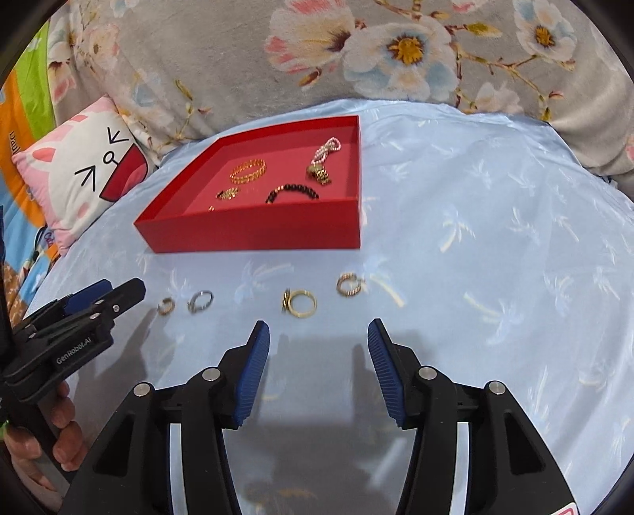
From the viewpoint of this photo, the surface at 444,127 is 12.2 in away.
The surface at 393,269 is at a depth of 7.1 in.
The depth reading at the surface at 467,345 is 5.0 in.
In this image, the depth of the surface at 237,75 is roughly 14.7 in.
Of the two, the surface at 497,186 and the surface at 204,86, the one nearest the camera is the surface at 497,186.
